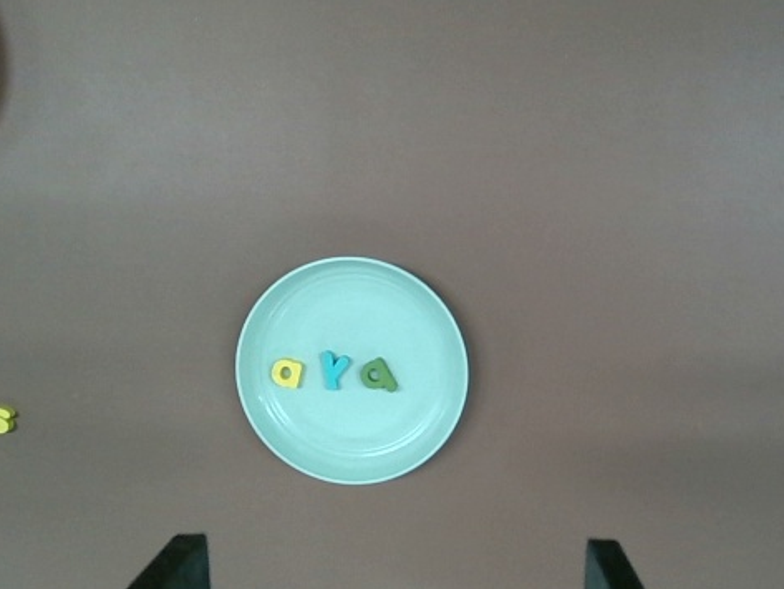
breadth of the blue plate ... 19.8 centimetres
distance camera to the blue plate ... 56.3 centimetres
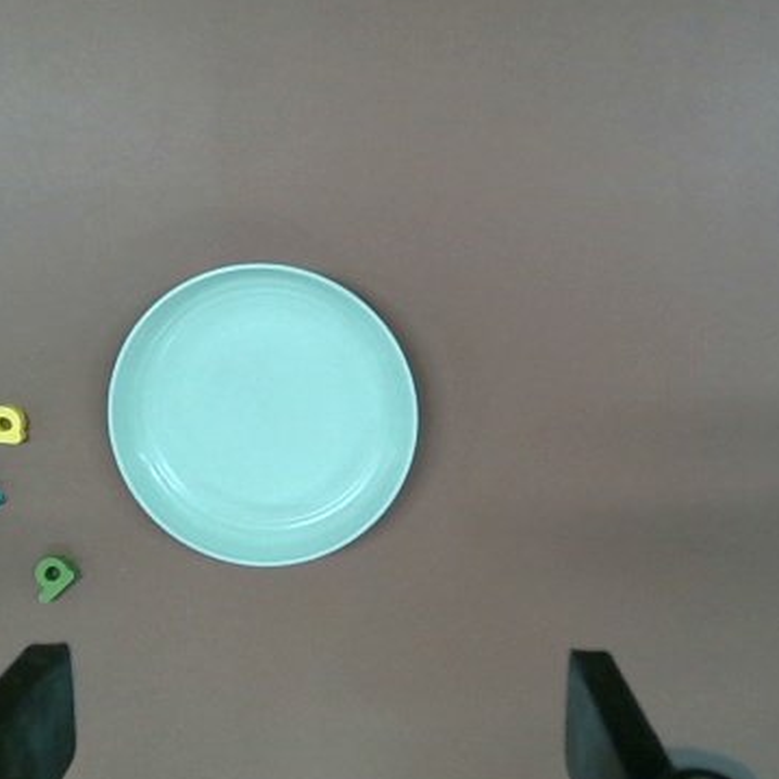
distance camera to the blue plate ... 55.4 centimetres
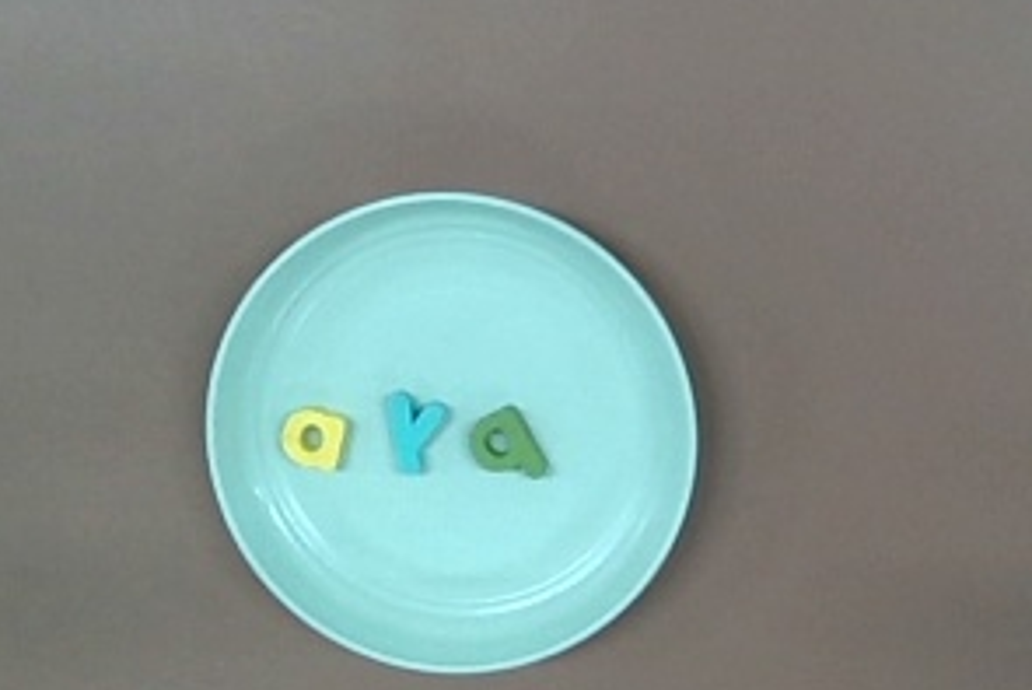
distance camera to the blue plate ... 57.1 centimetres
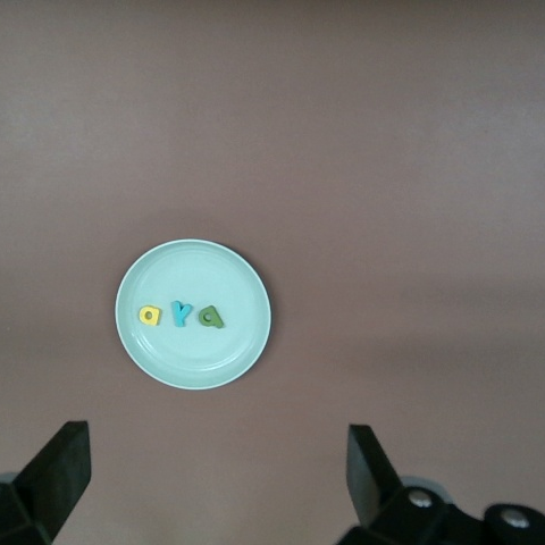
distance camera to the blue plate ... 57.5 centimetres
